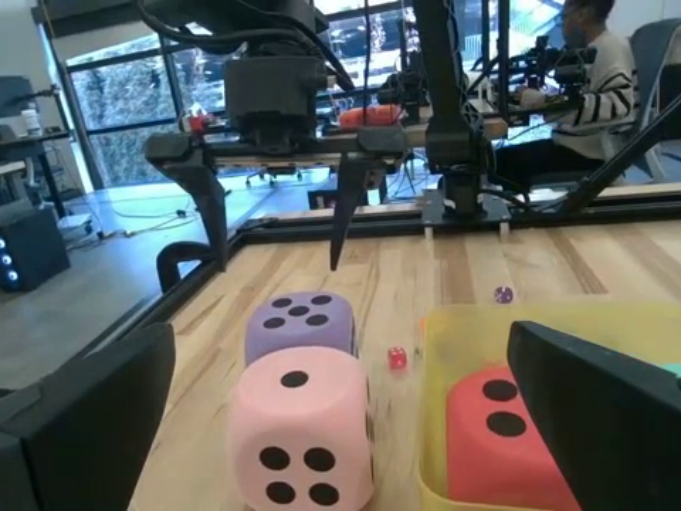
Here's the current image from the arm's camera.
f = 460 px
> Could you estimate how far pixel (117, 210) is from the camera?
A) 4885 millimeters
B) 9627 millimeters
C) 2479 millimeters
A)
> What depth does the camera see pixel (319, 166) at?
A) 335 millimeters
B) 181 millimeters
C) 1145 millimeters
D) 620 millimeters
A)
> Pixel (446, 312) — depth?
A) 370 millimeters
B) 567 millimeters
A)
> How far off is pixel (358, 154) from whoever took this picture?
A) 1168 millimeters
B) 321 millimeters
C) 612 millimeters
B)
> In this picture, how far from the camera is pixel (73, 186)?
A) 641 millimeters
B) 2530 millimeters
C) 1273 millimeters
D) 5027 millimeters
D)
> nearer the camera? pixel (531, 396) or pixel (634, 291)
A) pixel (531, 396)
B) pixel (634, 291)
A)
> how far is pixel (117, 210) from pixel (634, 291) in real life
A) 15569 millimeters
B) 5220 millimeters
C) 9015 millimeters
B)
